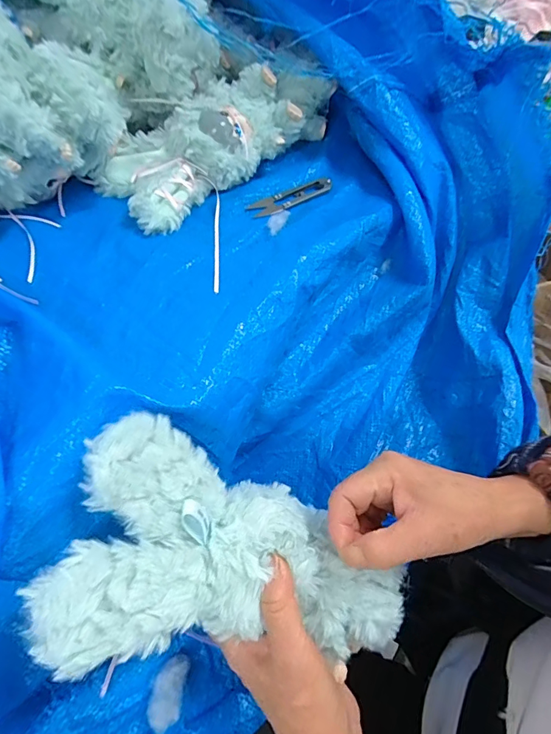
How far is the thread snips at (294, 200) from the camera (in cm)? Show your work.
Edge pixels: (247, 211), (331, 181)
Physical span ≈ 9.6 cm
Span in pixels = √((331 - 247)² + (211 - 181)²) = 89 px
Focal length ≈ 410 px
Depth = focal length · physical span / span in pixels = 410 · 9.6 / 89 = 44.2 cm
